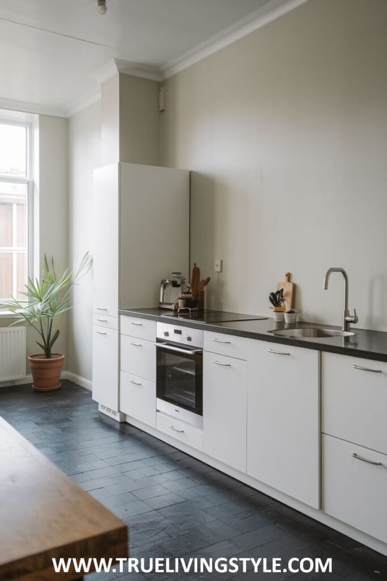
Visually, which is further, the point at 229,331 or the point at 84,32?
the point at 84,32

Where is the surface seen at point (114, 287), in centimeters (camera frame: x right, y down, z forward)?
(-62, -2, 412)

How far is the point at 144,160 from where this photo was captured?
462cm

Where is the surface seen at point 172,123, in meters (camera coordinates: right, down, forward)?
(-0.18, -1.44, 4.55)

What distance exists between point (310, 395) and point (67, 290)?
3936mm

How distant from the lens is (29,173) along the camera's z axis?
5867 mm

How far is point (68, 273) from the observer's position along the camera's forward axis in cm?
587

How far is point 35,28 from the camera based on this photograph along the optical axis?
3.78 metres

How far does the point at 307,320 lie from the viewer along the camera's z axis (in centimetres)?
321

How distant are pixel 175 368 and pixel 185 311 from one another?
449 mm

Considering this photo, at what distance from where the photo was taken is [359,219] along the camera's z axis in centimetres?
285

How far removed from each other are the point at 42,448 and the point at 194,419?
1.08 metres

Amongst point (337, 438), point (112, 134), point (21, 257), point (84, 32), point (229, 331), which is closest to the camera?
point (337, 438)

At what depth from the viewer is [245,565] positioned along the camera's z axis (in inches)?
83.8

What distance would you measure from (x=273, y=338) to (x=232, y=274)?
1.27 m

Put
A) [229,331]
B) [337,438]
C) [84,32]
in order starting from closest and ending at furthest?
[337,438], [229,331], [84,32]

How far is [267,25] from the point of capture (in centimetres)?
349

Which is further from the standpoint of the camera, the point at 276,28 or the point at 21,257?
the point at 21,257

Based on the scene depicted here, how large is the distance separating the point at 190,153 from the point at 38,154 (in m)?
2.22

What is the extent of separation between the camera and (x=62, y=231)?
588cm

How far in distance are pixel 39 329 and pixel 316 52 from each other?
4.00 m

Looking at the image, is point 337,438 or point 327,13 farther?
point 327,13

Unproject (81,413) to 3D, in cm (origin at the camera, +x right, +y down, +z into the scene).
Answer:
(-95, 104, 449)
